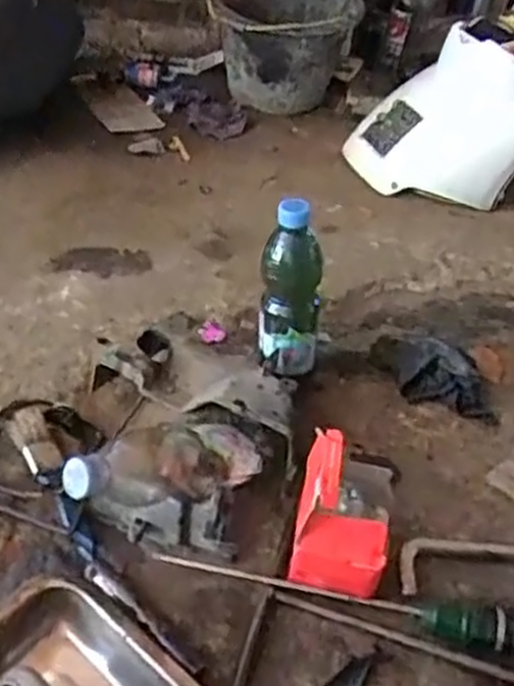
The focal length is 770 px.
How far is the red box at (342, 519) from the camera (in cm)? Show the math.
Opposite edges: (341, 431), (318, 587)
True size: about 13.7 cm
Size in pixels = sqrt((341 - 318)^2 + (587 - 431)^2) = 158 px
Depth = focal length * true size / size in pixels = 770 * 13.7 / 158 = 66.8 cm
